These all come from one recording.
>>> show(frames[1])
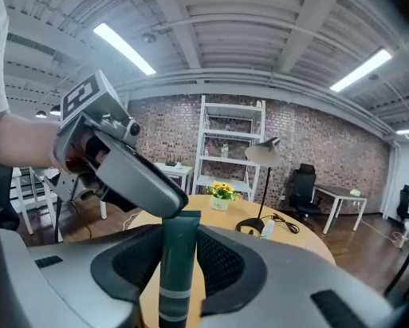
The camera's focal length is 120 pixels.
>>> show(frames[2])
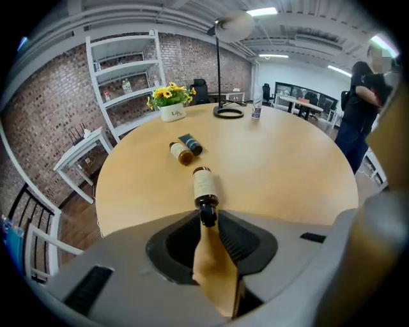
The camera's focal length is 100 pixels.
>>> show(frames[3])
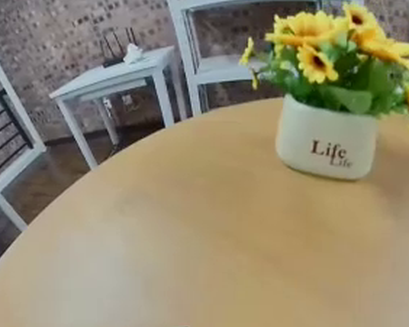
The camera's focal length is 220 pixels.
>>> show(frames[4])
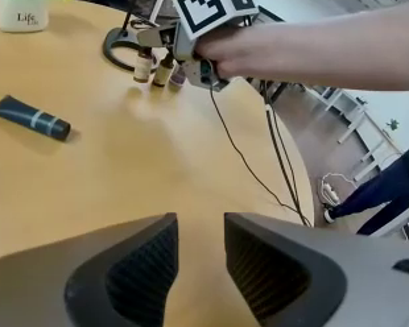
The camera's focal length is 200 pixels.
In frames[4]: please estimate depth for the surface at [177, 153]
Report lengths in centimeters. 31 cm
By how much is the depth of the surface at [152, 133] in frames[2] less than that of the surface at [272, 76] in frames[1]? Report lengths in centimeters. 144 cm
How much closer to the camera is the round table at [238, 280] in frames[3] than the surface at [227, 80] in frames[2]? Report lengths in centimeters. 288 cm
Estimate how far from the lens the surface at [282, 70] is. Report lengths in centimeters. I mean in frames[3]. 29 cm
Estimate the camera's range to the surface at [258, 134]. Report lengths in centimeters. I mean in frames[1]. 241 cm
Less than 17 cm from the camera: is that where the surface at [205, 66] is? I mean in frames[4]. no
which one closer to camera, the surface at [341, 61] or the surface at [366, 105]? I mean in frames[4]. the surface at [341, 61]
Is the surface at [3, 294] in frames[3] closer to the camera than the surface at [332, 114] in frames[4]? yes
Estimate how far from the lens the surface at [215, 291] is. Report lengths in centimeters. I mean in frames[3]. 17 cm
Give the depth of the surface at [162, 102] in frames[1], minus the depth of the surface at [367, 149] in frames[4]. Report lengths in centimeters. -180 cm
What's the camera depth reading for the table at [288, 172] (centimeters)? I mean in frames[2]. 16 cm
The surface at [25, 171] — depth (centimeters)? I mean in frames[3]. 212 cm
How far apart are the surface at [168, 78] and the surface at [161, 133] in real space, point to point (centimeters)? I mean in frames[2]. 232 cm
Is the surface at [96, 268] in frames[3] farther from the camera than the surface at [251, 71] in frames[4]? no
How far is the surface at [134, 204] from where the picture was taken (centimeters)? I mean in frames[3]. 27 cm
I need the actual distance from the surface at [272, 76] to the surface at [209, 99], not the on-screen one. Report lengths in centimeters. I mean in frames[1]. 136 cm
